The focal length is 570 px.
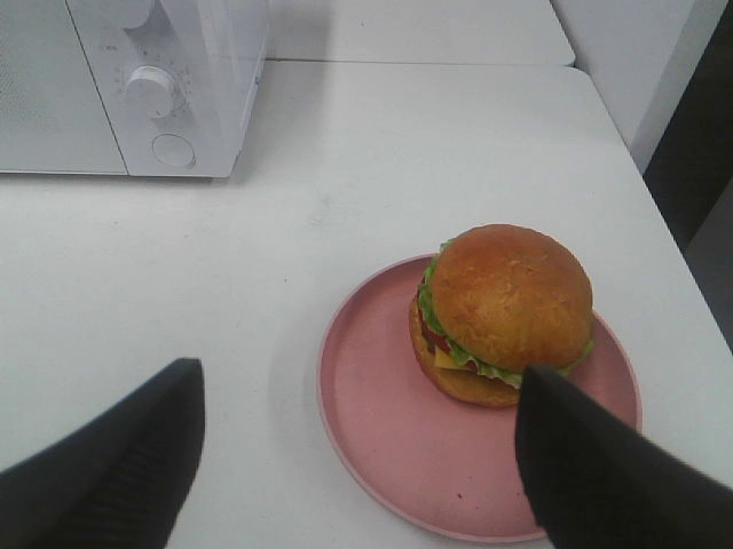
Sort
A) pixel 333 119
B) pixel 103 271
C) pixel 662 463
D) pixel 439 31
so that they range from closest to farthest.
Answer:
pixel 662 463 → pixel 103 271 → pixel 333 119 → pixel 439 31

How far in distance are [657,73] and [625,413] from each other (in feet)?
1.08

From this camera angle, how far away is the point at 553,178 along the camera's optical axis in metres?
0.53

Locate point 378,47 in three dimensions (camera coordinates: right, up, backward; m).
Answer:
(0.014, 0.252, -0.699)

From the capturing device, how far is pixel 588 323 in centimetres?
32.5

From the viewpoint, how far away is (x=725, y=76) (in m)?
0.52

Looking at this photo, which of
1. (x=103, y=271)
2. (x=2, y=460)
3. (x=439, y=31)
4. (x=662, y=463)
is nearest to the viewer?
(x=662, y=463)

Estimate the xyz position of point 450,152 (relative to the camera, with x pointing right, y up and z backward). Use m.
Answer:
(0.082, 0.100, -0.560)

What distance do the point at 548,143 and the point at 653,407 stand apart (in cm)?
28.8

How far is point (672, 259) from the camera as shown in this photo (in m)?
0.47

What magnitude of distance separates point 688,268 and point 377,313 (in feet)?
0.86

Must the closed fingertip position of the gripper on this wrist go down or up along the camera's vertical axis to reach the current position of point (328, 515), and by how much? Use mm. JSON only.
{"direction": "down", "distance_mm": 117}

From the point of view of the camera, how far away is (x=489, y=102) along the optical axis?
0.62 m

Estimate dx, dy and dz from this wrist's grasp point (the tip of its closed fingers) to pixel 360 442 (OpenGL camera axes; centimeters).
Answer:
(-0.4, -8.2, -22.7)

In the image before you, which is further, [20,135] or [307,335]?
[20,135]

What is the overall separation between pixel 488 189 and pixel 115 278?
0.33 metres

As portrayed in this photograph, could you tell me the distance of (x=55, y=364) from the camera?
15.65 inches

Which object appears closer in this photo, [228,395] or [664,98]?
[228,395]

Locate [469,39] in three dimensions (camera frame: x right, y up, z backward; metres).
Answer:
(0.126, 0.266, -0.712)

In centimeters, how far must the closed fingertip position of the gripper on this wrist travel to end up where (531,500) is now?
3.8

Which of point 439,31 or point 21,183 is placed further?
point 439,31

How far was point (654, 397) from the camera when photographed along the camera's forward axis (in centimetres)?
37.9

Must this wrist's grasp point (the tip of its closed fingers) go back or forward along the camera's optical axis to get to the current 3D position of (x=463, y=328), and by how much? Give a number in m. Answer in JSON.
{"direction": "forward", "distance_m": 0.202}

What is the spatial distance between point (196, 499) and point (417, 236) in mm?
258

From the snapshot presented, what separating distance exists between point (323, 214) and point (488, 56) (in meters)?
0.33

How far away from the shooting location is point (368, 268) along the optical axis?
0.46 metres

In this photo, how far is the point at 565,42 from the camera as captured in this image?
707 millimetres
